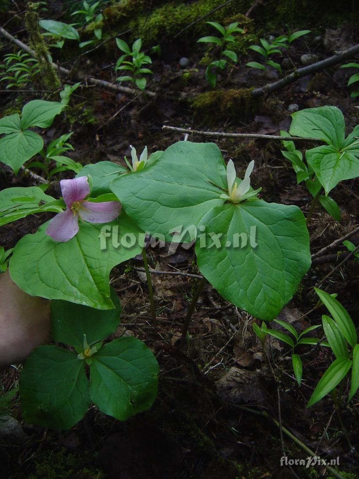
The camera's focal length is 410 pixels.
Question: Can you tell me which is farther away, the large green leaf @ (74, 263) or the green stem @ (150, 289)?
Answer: The green stem

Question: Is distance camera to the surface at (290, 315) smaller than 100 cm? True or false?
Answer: True

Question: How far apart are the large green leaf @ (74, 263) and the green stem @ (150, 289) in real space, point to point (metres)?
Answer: Approximately 0.135 m

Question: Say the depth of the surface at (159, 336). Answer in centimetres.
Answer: Approximately 60.8 cm

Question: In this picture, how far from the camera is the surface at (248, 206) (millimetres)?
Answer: Approximately 488 mm

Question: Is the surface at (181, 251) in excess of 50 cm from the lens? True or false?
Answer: True

